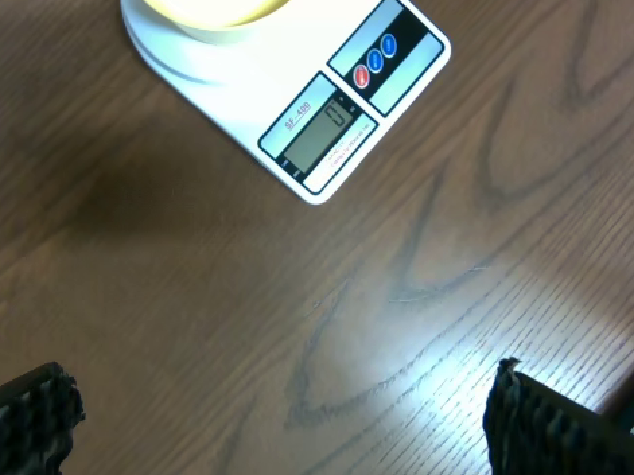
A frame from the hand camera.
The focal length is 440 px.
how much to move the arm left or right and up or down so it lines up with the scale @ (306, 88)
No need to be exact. right by 0.01 metres, up by 0.03 metres
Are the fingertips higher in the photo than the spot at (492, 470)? yes
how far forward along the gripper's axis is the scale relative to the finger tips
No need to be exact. 0.24 metres
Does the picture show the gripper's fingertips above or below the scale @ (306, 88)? below
